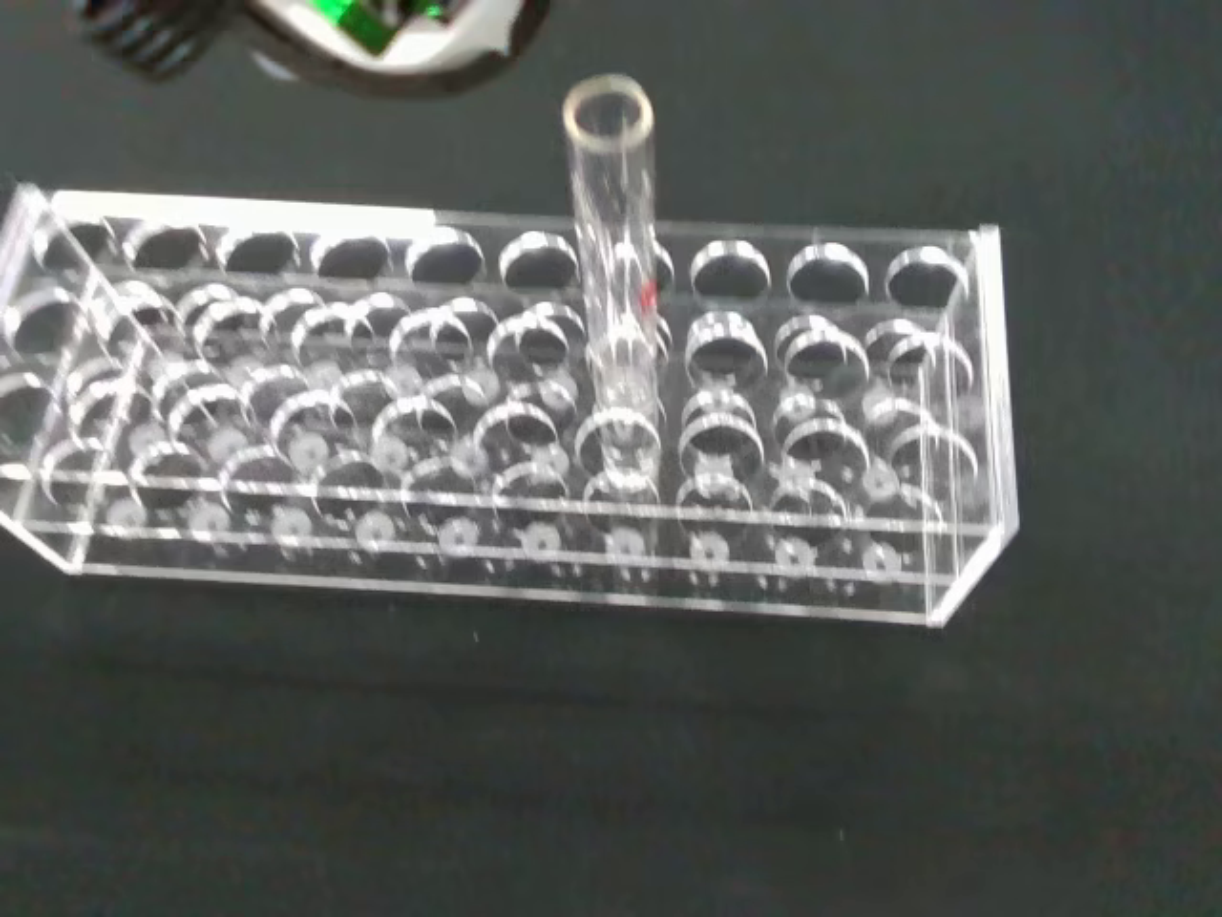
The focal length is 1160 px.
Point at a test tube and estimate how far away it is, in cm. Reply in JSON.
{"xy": [608, 113], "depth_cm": 21.6}
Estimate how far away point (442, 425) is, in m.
0.334
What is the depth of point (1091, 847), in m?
0.299
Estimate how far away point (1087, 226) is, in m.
0.380
